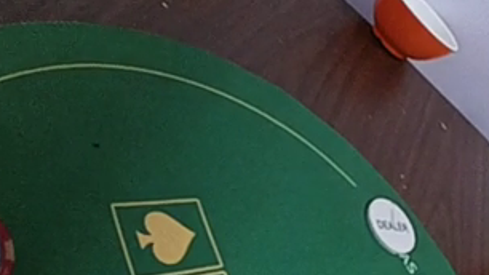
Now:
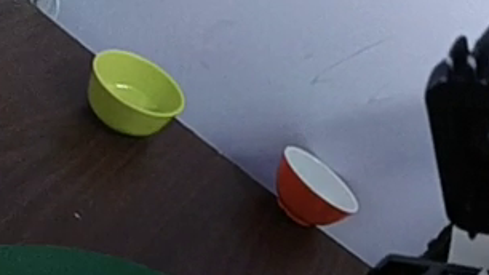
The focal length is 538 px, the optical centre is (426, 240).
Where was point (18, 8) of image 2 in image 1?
out of view
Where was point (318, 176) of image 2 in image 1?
[418, 10]
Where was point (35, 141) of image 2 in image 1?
out of view
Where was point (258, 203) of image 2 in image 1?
[353, 27]
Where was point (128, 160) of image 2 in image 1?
out of view
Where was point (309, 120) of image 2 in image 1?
out of view
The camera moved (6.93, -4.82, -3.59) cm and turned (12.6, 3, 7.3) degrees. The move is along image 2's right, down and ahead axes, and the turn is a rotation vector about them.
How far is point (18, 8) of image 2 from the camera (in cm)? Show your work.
Same point in image 1: out of view, so can't triangulate
Depth by eye ≈ 48.4 cm
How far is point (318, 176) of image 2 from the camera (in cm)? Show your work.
Same point in image 1: (418, 10)
Lens distortion: too large to triangulate
Depth by eye ≈ 67.3 cm
